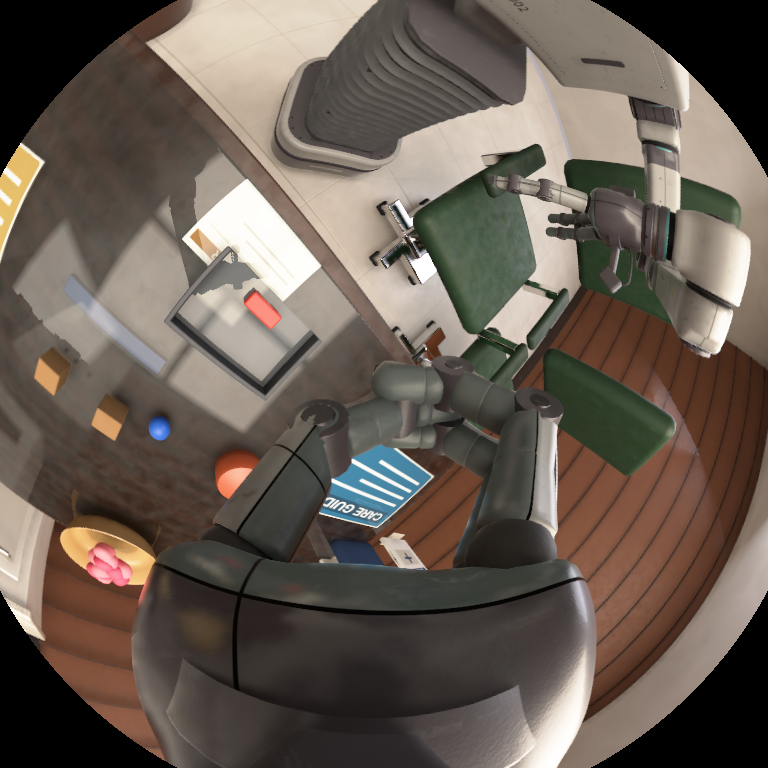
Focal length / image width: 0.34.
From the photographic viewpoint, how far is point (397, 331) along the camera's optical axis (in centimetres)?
141.5

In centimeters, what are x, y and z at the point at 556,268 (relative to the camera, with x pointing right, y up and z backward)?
(173.7, 116.3, -207.3)

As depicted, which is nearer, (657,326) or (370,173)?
(370,173)

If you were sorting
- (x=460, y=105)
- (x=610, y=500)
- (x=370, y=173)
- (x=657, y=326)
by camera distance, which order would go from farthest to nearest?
(x=657, y=326), (x=610, y=500), (x=370, y=173), (x=460, y=105)

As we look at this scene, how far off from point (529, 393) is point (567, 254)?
310.2 centimetres

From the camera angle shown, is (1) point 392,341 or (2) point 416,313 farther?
(2) point 416,313

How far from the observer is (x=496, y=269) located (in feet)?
2.769

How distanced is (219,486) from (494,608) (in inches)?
20.04

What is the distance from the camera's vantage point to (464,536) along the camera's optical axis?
0.065 m

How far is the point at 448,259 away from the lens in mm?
727

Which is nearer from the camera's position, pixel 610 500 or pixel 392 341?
pixel 392 341

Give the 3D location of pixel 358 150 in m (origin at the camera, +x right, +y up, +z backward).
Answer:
(-0.090, 0.828, -0.670)

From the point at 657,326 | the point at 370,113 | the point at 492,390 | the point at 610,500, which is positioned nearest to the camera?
the point at 492,390

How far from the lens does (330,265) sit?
0.375 meters

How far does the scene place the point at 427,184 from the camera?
1.099 m

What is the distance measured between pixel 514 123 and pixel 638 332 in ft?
7.790

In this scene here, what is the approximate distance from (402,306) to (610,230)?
128.2 centimetres

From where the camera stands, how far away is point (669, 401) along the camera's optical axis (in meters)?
1.373

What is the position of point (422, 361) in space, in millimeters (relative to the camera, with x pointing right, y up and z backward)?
(220, 128, -1486)

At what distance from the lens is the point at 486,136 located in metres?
1.060

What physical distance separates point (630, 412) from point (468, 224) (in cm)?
80.5

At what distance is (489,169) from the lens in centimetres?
43.6

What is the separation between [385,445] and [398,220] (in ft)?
4.030
